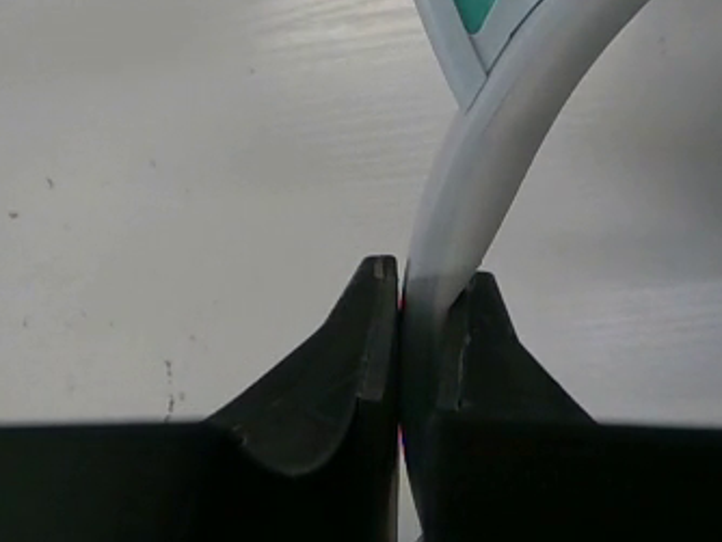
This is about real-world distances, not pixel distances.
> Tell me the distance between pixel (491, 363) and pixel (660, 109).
I get 7.8 inches.
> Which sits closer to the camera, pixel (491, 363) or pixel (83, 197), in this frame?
Pretty sure it's pixel (491, 363).
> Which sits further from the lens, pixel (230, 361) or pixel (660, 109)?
I'd go with pixel (230, 361).
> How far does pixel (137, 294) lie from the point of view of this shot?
Maybe 14.5 inches.
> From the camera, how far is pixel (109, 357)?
About 15.2 inches from the camera.
